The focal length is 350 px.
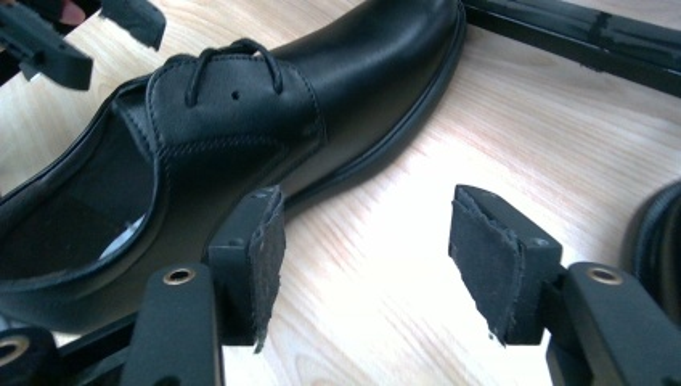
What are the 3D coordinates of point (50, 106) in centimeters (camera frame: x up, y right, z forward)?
(8.8, -29.6, 35.5)

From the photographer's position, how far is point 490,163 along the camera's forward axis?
0.19 metres

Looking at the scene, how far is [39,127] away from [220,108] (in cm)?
32.6

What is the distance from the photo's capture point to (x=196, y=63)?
0.14m

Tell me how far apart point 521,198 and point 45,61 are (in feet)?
0.80

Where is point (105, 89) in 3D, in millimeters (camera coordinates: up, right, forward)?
(102, -231, 341)

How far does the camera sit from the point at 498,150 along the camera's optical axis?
195 mm

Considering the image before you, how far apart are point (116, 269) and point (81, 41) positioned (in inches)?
15.78

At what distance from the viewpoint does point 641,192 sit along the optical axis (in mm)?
165

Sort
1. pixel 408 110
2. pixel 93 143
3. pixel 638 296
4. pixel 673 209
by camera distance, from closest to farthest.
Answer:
pixel 638 296 → pixel 673 209 → pixel 93 143 → pixel 408 110

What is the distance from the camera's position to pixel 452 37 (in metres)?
0.20

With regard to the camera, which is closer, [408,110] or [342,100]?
[342,100]

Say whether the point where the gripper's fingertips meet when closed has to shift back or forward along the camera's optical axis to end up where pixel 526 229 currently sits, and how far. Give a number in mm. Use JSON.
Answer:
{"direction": "back", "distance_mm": 39}

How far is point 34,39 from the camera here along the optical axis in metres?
0.16

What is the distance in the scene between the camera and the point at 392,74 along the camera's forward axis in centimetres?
18.4

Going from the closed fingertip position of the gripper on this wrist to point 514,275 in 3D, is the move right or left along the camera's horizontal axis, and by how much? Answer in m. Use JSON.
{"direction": "right", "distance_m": 0.027}

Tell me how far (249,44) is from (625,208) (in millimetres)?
191

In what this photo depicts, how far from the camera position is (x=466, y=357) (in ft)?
0.51

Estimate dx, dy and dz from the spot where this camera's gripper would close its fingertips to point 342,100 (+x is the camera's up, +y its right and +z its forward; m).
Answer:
(0.051, -0.007, 0.055)

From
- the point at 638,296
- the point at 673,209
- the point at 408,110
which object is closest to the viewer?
the point at 638,296

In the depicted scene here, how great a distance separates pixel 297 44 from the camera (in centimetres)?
17.9

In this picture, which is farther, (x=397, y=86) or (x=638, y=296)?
(x=397, y=86)

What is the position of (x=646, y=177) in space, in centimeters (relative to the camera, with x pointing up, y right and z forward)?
(0.7, 14.8, 16.7)

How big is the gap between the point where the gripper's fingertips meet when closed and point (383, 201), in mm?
90

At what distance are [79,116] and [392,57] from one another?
31.4 cm

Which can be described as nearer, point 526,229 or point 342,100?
point 526,229

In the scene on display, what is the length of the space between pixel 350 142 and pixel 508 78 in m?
0.11
